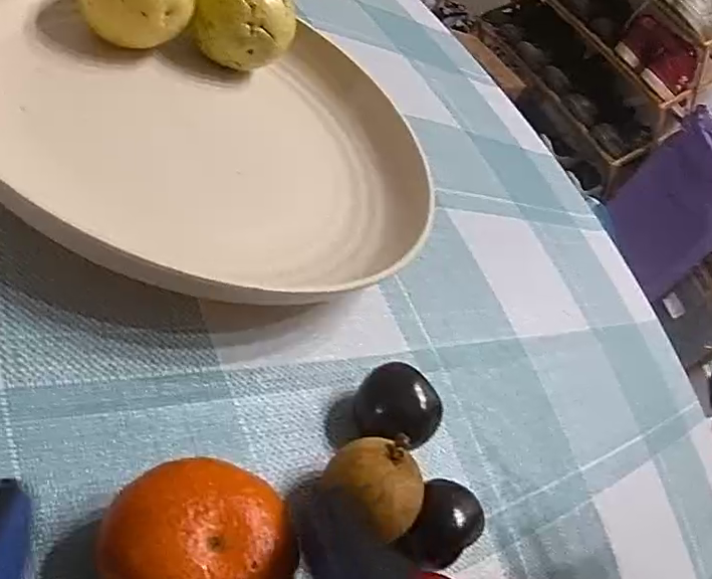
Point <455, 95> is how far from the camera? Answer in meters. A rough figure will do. 0.48 meters
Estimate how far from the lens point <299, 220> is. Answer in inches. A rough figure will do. 10 inches
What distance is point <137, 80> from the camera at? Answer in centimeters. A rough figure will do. 25 centimeters
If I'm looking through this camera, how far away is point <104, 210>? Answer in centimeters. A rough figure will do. 20 centimeters
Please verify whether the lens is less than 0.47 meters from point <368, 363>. Yes
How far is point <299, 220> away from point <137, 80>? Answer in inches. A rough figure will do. 4 inches
